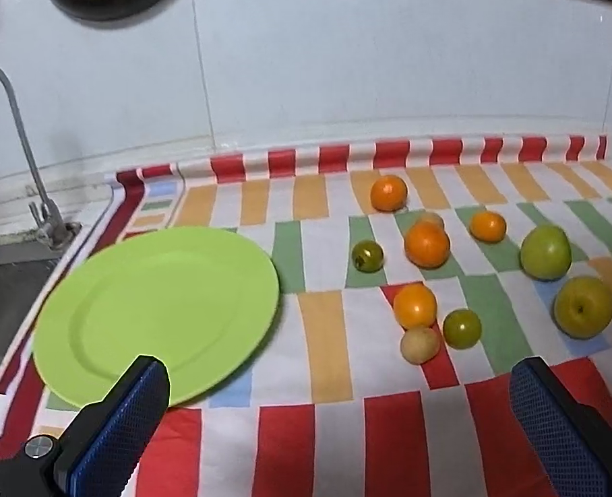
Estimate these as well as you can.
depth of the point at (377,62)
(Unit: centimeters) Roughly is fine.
Approximately 47 centimeters.
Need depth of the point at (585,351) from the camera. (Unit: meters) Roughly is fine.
0.25 meters.
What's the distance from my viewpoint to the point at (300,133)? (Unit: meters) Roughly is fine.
That's 0.52 meters.
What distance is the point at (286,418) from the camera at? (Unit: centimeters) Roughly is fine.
25 centimeters or so.
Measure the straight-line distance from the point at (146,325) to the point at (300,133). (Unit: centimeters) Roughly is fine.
Somewhere around 32 centimeters.
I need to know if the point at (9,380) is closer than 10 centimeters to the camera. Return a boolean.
false
